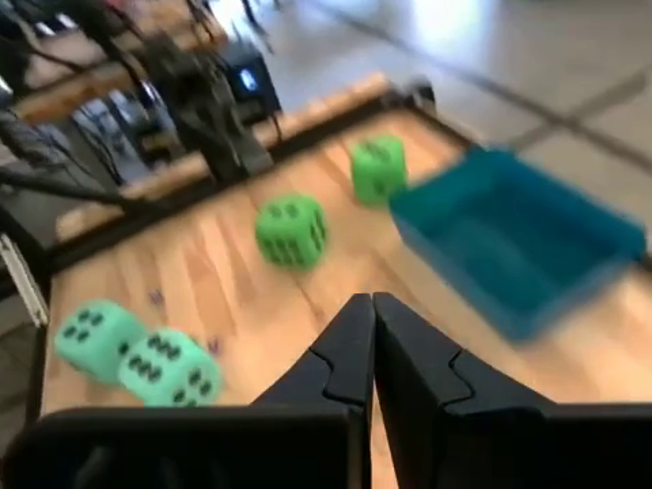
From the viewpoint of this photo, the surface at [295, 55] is 3.5 m away.
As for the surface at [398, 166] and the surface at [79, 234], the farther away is the surface at [79, 234].
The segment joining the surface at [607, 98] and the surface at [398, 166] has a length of 2.0 m.
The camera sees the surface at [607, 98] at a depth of 2.1 m.
